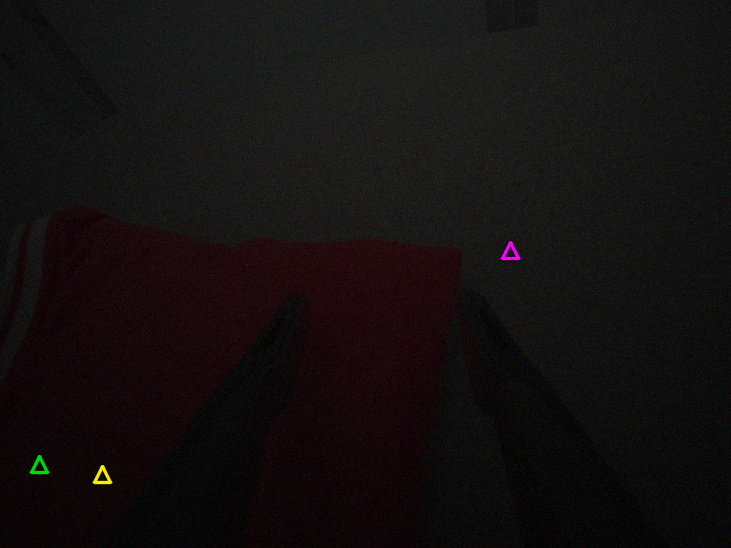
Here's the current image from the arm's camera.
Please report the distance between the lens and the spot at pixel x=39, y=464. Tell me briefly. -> About 0.128 m from the camera.
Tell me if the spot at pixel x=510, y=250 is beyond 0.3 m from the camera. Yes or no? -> no
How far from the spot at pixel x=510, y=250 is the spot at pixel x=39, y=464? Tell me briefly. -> Straight line: 0.186 m.
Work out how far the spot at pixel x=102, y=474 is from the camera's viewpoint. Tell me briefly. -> Approximately 0.117 m.
